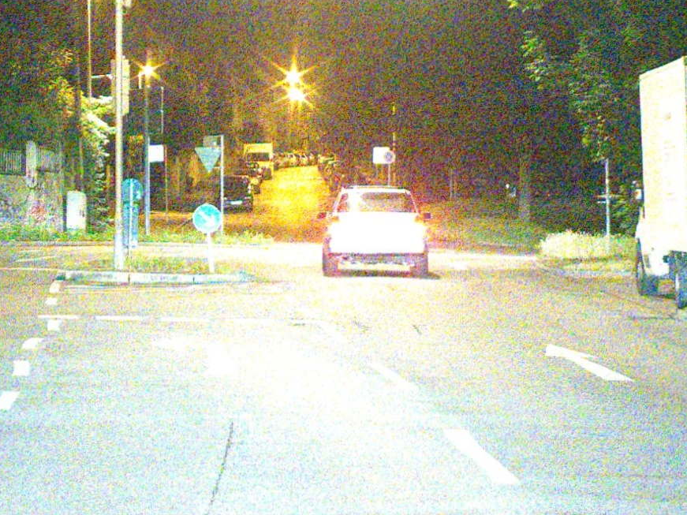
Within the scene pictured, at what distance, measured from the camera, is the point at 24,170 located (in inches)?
2833

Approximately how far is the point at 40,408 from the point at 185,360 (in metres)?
4.97

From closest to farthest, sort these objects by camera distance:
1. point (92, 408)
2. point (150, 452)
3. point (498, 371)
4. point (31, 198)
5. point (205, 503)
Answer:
point (205, 503) < point (150, 452) < point (92, 408) < point (498, 371) < point (31, 198)

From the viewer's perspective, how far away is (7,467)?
14.3 meters

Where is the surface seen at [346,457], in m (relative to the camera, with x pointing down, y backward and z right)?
(1.12, -15.30, 0.02)

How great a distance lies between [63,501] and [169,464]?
5.22ft

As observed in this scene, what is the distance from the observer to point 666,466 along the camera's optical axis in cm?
1497

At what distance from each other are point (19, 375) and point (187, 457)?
6.01m

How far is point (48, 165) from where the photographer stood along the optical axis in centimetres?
7289

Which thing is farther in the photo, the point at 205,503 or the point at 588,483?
the point at 588,483

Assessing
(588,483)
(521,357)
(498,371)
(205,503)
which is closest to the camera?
(205,503)

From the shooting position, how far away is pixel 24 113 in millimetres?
72636

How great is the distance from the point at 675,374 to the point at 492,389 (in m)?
3.06

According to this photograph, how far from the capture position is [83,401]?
1861 centimetres

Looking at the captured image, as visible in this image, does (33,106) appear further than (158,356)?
Yes

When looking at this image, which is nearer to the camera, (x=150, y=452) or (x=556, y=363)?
(x=150, y=452)

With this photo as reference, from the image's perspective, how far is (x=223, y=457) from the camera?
1501cm

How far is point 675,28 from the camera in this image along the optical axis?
42386mm

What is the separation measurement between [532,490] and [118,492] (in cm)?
208

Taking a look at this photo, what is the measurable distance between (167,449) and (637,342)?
39.6 feet

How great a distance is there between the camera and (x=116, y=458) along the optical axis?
1500cm

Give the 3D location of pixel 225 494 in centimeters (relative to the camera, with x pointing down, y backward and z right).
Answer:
(115, -1324, -58)

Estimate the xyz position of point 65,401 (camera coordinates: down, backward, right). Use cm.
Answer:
(98, -1858, -191)
